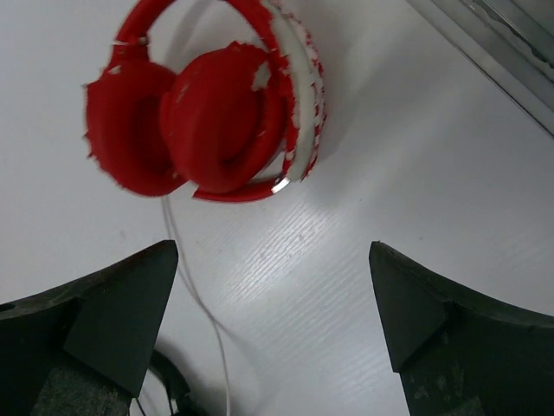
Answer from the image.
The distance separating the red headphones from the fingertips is 8.4 cm.
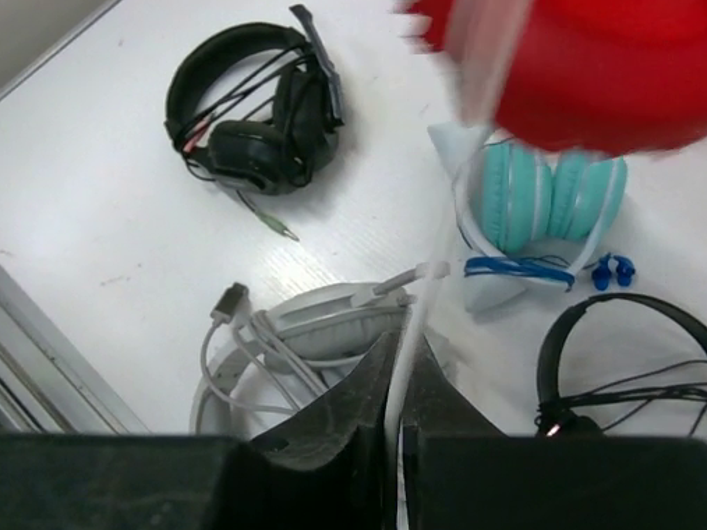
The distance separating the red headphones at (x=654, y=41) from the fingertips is 9.8 cm.
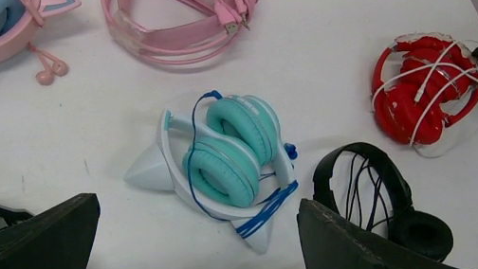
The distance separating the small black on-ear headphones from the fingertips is 39.0 cm.
